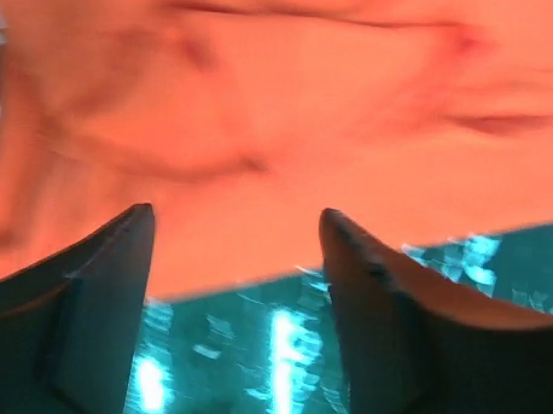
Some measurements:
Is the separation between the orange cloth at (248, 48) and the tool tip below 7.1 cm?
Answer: No
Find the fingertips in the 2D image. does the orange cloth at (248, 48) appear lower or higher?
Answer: Higher
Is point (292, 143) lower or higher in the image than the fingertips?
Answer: Higher
